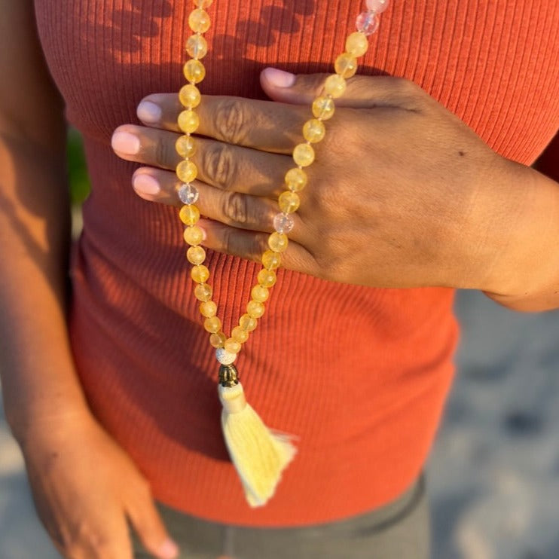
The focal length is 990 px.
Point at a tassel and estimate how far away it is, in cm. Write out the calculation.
Position in the image: (252, 441)
Endpoints: (223, 365), (271, 496)
Size in pixels = sqrt((271 - 223)**2 + (496 - 365)**2) = 140 px
True size ~ 6.0 cm
Distance from the camera = focal length * true size / size in pixels = 990 * 6.0 / 140 = 42.4 cm
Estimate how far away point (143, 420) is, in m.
0.461
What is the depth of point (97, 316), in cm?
45.0
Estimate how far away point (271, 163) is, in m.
0.355
